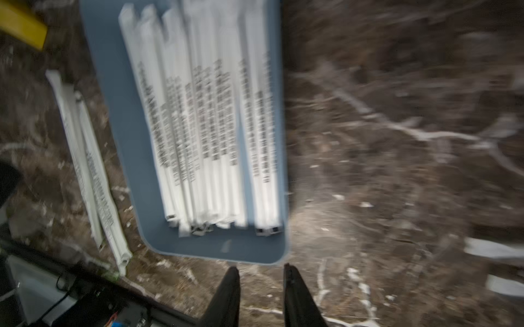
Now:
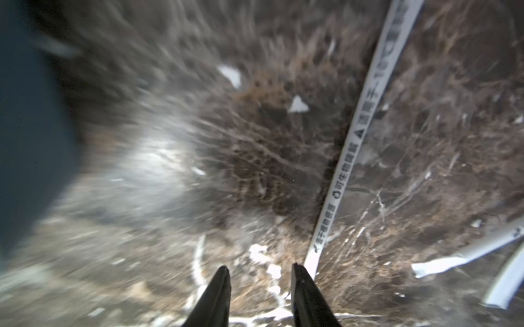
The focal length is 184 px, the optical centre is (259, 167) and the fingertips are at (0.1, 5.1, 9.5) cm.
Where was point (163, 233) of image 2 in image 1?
[307, 256]
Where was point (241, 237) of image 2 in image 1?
[343, 262]
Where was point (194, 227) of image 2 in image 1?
[320, 254]
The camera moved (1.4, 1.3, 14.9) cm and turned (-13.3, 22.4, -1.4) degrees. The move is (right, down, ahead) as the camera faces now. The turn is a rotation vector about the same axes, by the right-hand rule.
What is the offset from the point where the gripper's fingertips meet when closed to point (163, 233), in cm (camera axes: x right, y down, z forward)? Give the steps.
Same point in image 1: (307, 256)
Lens distortion: small
Without the rotation = (307, 256) rotated by (13.3, -22.4, 1.4) degrees = (231, 206)
Parallax in x = 231 - 163 = 68 px
Pixels from centre = 231 - 259 = -28 px
Depth = (focal length * move right - pixels from centre * move ahead) / parallax = (184 * 1.4 - (-28) * 14.9) / 68 = (257.6 - (-417.2)) / 68 = 674.8 / 68 = 9.9 cm
Right of the camera ≈ -5.2 cm
Down from the camera ≈ 3.3 cm
From the fingertips = (right, down, depth) - fingertips = (-5.2, 3.3, 9.9) - (0.1, 5.1, 9.5) = (-5.3, -1.8, 0.4) cm
Would closing now pinch that exact spot? no
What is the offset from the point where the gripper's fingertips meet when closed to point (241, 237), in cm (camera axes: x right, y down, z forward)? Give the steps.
Same point in image 1: (343, 262)
Lens distortion: small, but non-square pixels can throw off triangulation
Depth ≈ 10.6 cm
Right of the camera ≈ -1.0 cm
Down from the camera ≈ 3.8 cm
From the fingertips = (right, down, depth) - fingertips = (-1.0, 3.8, 10.6) - (0.1, 5.1, 9.5) = (-1.1, -1.3, 1.1) cm
Would closing now pinch that exact spot? no
